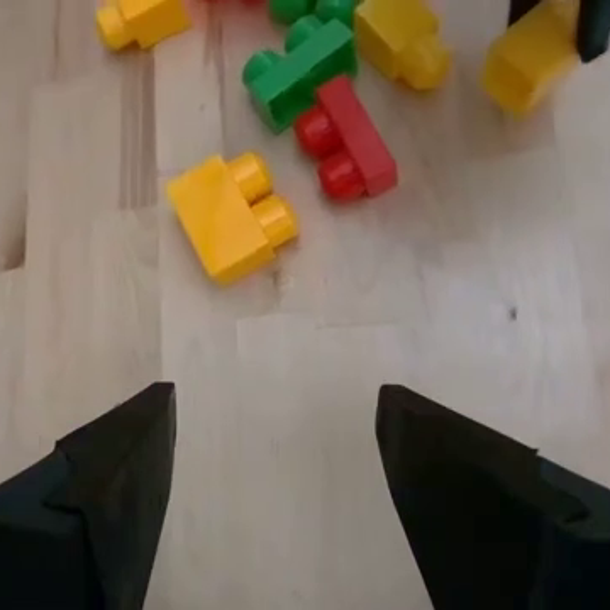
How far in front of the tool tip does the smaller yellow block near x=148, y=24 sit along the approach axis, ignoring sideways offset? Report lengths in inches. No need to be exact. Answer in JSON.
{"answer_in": 12}
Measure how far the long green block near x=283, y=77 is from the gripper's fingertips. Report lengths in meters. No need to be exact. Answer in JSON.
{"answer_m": 0.25}
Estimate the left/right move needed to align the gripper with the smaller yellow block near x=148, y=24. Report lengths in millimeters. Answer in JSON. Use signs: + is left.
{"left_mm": 65}
